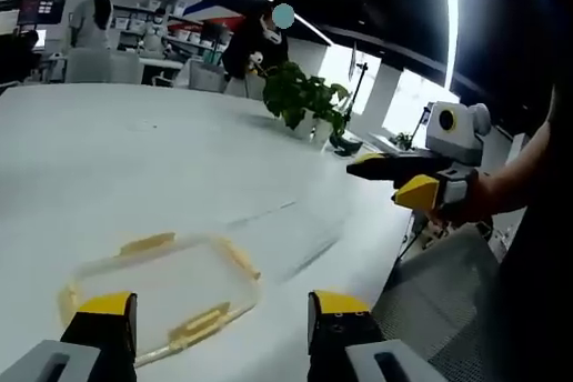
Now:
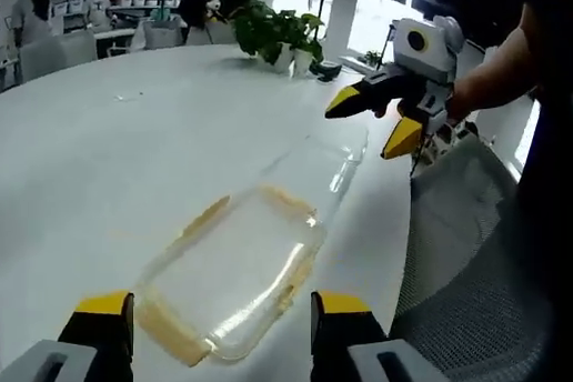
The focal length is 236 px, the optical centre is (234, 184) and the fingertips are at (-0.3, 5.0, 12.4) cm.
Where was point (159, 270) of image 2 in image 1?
[89, 274]
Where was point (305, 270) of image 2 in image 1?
[216, 325]
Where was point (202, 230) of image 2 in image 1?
[140, 256]
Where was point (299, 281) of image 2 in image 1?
[203, 333]
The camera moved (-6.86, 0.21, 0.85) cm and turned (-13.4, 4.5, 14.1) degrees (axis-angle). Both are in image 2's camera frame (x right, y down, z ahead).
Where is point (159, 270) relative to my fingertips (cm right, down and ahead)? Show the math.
Same point in image 1: (89, 274)
Lens distortion: too large to triangulate
Depth ≈ 18.6 cm
Right of the camera ≈ -6.5 cm
Down from the camera ≈ 7.4 cm
Offset = (right, down, depth) - fingertips = (-6.5, 7.4, 18.6) - (-0.3, 5.0, 12.4) = (-6.2, 2.4, 6.2) cm
Between the fingers? no
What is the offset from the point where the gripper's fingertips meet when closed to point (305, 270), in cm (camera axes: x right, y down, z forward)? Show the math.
Same point in image 1: (216, 325)
Lens distortion: noticeable, but triangulation still works here
With the camera's turn undone = (216, 325) rotated by (13.4, -4.5, -14.1) degrees = (225, 261)
Parallax in x = 225 - 305 = -80 px
Pixels from centre = 225 - 234 = -9 px
Depth = (focal length × move right - pixels from centre × move ahead) / parallax = (236 × (-6.86) - (-9) × 0.85) / (-80) = (-1618.96 - (-7.65)) / (-80) = -1611.31 / (-80) = 20.1 cm
Right of the camera ≈ 6.6 cm
Down from the camera ≈ 8.0 cm
Offset = (right, down, depth) - fingertips = (6.6, 8.0, 20.1) - (-0.3, 5.0, 12.4) = (6.9, 3.0, 7.7) cm
Between the fingers? no
